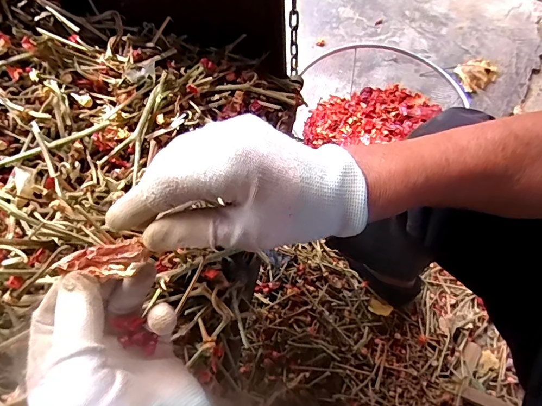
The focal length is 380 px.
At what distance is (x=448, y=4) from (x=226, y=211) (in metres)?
1.18

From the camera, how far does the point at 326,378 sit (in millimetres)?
639

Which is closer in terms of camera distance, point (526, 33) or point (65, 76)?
point (65, 76)

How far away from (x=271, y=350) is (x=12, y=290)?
45.8 cm

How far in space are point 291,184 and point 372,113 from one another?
714 mm

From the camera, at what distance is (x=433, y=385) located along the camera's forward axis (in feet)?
2.23

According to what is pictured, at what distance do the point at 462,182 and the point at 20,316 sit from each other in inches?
13.00

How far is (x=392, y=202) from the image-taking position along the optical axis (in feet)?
0.83

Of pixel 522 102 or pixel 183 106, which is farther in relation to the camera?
pixel 522 102

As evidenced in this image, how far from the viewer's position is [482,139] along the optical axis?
27.6cm

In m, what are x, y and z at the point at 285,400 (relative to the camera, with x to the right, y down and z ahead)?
(0.023, 0.310, 0.594)

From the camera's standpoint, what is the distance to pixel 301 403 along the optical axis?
1.990ft

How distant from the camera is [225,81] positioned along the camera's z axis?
43.5 centimetres

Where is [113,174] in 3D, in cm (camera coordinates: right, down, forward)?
(-14.3, -2.6, 34.4)

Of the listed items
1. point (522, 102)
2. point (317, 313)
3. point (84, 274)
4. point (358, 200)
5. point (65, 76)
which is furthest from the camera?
point (522, 102)

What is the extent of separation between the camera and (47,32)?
39.8 centimetres

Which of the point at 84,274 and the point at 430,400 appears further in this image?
the point at 430,400

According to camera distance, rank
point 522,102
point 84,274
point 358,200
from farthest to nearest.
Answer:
point 522,102, point 358,200, point 84,274

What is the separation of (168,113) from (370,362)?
0.56m

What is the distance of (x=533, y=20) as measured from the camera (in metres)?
1.03

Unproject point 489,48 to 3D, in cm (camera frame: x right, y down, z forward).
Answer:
(58.4, -41.5, 101.6)

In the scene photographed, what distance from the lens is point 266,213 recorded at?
0.703 ft

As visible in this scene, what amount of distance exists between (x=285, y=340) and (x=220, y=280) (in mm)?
385
